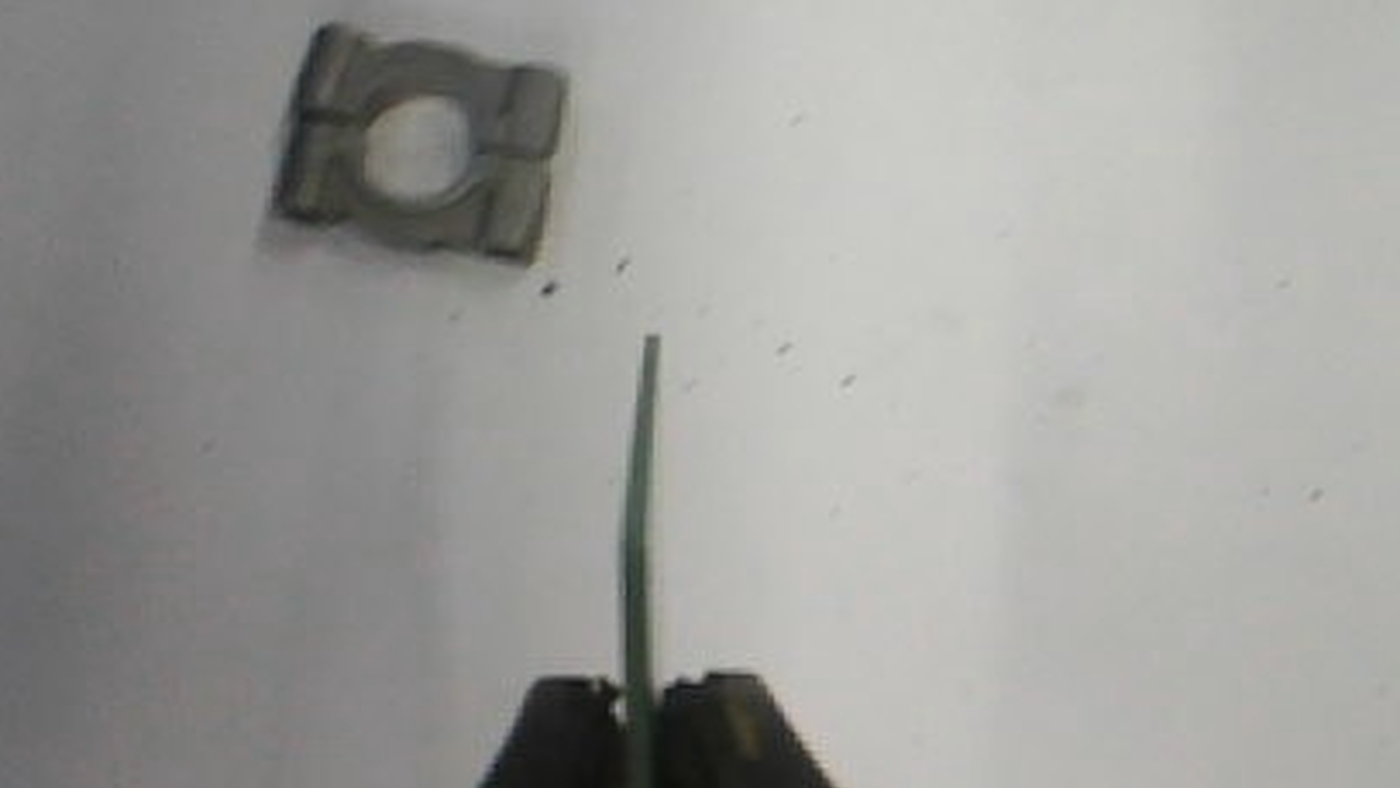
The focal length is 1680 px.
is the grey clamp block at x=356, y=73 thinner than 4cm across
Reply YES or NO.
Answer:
NO.
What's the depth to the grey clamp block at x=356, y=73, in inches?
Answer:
Around 13.1in.
